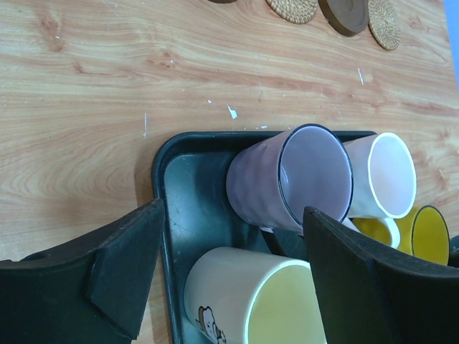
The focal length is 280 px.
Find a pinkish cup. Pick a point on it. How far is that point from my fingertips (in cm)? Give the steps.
Where the fingertips would meet: pixel (232, 209), depth ~ 14.9 cm
Pinkish cup: pixel (297, 170), depth ~ 29.1 cm
Ahead = object depth - fingertip depth = 29.1 - 14.9 = 14.2 cm
Right of the fingertips ~ 6.7 cm
Down from the fingertips ~ -2.3 cm
Distance = sqrt(ahead**2 + right**2 + down**2) = sqrt(14.2**2 + 6.7**2 + (-2.3)**2) = 15.9 cm
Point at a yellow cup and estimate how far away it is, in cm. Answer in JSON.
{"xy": [424, 236], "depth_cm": 34.0}
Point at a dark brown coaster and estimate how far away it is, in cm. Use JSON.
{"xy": [346, 14], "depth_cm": 40.9}
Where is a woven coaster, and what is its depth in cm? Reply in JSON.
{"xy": [384, 28], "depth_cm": 47.0}
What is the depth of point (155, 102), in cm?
25.1
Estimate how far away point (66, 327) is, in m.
0.07
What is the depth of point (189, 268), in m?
0.25
